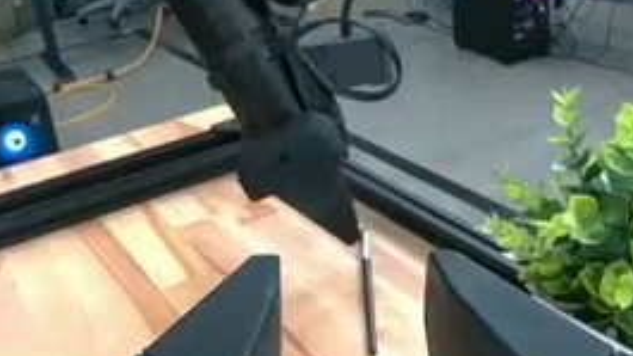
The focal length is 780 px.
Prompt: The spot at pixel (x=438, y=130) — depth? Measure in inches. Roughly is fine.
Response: 115 in

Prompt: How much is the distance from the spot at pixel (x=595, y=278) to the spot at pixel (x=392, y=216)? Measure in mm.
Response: 282 mm

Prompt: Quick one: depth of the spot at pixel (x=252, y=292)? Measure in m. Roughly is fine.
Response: 0.09 m

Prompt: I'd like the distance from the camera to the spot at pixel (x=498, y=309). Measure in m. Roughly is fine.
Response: 0.09 m

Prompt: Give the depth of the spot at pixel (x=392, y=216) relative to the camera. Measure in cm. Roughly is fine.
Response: 62 cm

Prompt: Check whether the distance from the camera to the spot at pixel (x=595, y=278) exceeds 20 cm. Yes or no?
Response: yes

